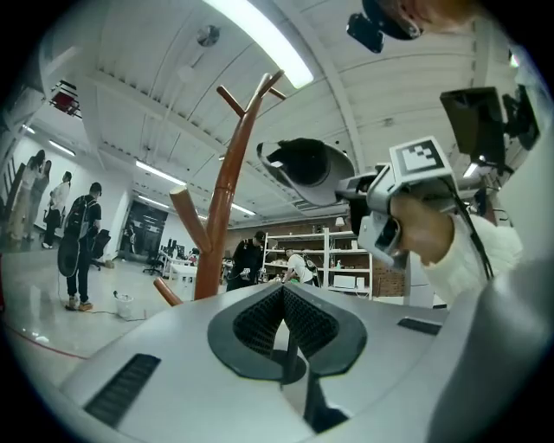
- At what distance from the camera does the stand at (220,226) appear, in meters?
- Estimated at 0.161m.
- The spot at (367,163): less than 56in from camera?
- no
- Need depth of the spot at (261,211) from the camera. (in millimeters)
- Approximately 4257mm.
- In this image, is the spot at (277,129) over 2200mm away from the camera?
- no
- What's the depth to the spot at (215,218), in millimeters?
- I'd say 159mm.
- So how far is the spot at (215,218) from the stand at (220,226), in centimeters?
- Roughly 1.2cm in a straight line.
